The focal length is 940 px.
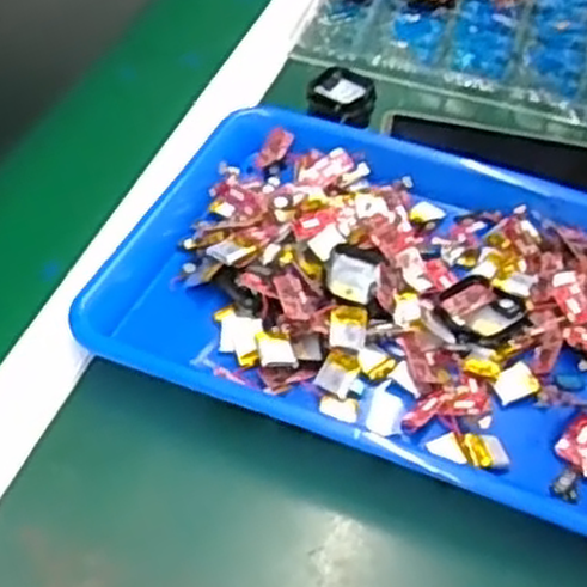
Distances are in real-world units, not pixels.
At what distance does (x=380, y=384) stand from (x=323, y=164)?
154mm

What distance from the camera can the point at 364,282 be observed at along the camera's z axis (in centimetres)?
53.1

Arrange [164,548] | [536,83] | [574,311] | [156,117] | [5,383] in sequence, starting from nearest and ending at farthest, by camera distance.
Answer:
[164,548] → [5,383] → [574,311] → [156,117] → [536,83]

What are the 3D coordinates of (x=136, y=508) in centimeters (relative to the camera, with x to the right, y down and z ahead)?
(-7.3, 10.1, 43.0)

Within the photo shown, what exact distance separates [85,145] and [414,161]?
219 mm

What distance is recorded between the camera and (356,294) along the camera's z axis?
52.3 centimetres

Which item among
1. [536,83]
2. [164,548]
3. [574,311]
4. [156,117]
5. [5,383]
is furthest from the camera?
[536,83]

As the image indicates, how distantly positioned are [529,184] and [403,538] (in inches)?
10.63

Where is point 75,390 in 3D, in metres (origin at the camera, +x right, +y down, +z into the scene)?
(-0.111, 0.049, 0.468)

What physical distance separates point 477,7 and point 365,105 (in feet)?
0.676

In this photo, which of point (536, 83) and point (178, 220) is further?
point (536, 83)

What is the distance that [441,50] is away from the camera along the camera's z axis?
76.2 centimetres

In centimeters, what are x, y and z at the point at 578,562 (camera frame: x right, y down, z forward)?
(12.7, 12.2, 43.3)

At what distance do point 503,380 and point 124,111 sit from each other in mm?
333

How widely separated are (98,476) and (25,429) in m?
0.045

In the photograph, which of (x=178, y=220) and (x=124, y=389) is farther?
(x=178, y=220)

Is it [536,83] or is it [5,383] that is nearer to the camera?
[5,383]

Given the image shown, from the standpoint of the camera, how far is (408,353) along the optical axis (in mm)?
500

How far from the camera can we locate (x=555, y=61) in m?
0.767

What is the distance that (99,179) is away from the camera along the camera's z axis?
0.614m

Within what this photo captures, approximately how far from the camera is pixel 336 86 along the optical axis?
67.7 centimetres

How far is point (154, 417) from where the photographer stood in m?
0.467

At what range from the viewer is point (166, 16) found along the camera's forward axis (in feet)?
5.578
